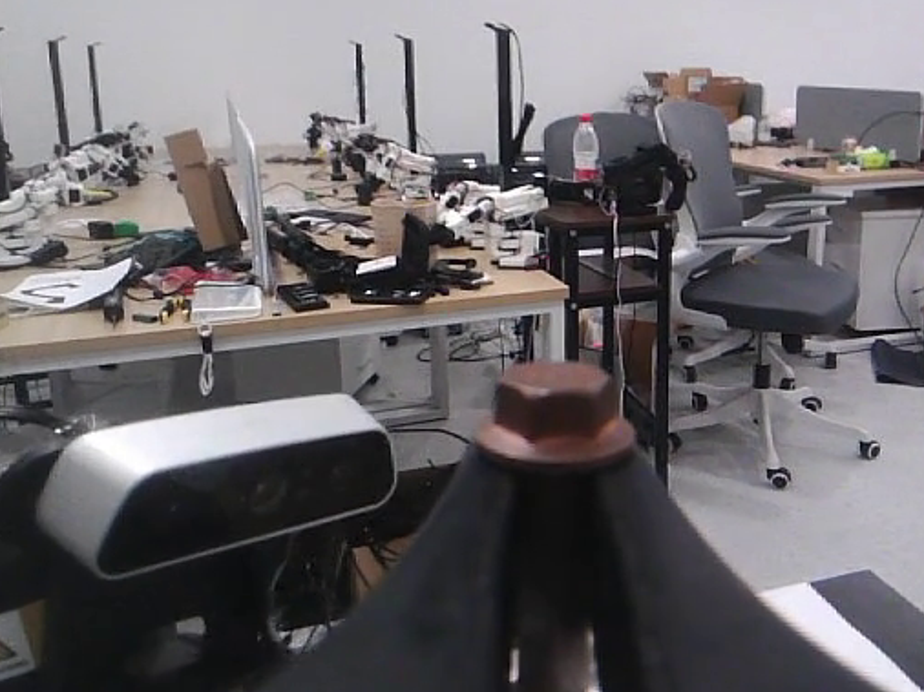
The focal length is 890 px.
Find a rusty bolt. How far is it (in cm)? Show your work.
Location: (556, 411)
Opposite edges: (494, 410), (620, 415)
Span in pixels = √((620 − 494)² + (415 − 410)²) = 126 px
Actual span ≈ 1.6 cm
Distance from the camera = focal length × actual span / span in pixels = 890 × 1.6 / 126 = 11.3 cm
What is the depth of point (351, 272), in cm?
177.1
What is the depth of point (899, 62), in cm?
464.0
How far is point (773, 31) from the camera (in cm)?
442.0
